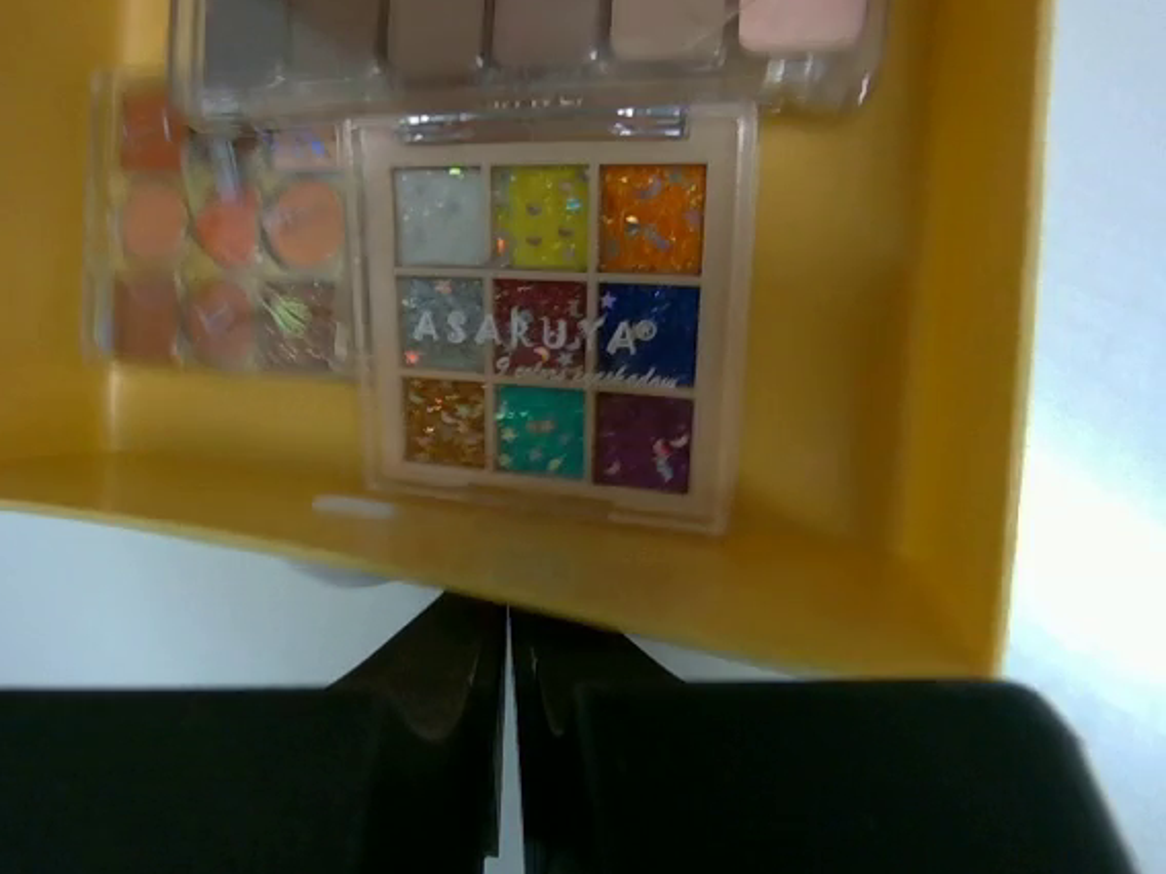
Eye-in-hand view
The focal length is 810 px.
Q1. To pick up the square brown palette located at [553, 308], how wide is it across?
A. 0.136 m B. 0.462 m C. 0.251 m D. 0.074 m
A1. D. 0.074 m

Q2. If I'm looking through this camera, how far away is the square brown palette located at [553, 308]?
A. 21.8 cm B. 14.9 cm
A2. B. 14.9 cm

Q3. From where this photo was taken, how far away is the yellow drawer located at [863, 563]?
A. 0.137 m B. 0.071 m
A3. A. 0.137 m

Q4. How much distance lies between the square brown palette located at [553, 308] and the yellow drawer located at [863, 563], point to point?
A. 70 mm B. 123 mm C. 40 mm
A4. A. 70 mm

